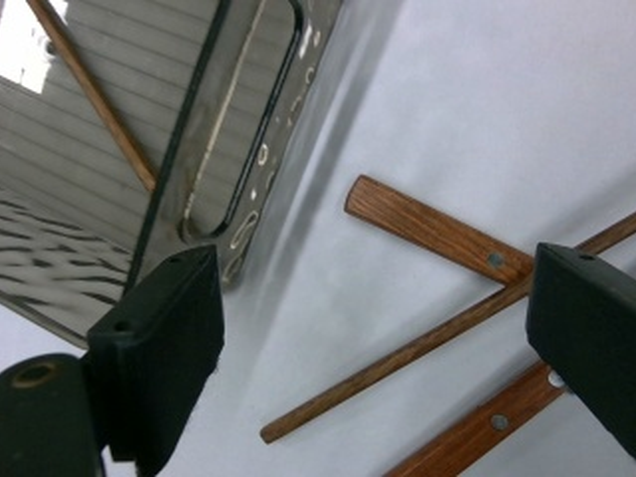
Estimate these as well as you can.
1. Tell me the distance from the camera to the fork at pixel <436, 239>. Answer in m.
0.164 metres.
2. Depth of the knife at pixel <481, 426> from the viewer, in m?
0.163 metres.
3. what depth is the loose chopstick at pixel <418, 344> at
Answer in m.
0.172 metres.
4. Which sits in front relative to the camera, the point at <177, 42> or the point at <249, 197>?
The point at <249, 197>.
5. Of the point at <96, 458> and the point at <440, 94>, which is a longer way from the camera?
The point at <440, 94>.
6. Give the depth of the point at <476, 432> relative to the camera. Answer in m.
0.164 metres.
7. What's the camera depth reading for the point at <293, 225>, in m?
0.188 metres.
